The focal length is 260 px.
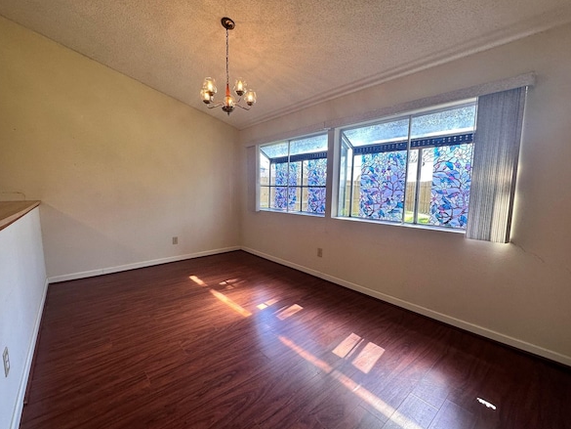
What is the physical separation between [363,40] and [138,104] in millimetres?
3251

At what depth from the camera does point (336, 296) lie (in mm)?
3073

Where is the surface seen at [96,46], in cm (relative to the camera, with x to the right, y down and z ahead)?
(-233, -206, 307)

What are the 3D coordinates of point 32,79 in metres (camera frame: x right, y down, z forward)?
(-3.09, -1.64, 3.01)

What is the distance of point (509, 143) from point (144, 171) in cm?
433

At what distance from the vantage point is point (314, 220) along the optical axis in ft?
12.2

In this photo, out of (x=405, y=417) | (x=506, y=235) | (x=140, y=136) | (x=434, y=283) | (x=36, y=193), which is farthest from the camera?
(x=140, y=136)

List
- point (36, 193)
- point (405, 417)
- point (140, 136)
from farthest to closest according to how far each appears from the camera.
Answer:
point (140, 136) → point (36, 193) → point (405, 417)

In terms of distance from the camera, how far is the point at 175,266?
13.5 ft

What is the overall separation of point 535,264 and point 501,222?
15.1 inches

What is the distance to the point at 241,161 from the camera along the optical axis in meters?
5.00

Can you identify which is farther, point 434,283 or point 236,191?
point 236,191

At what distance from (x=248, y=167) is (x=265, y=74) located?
76.6 inches

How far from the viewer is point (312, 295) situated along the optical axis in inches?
121

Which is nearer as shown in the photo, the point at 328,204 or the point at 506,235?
the point at 506,235

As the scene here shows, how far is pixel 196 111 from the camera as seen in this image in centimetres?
439

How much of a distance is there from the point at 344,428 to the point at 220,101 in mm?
4007

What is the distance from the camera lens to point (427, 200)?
8.83ft

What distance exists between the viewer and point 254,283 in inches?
135

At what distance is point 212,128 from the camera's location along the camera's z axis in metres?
4.62

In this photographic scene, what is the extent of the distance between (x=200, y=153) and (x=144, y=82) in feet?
4.27

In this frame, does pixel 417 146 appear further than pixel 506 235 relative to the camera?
Yes

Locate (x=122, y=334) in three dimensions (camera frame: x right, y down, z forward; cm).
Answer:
(-144, 106, 218)
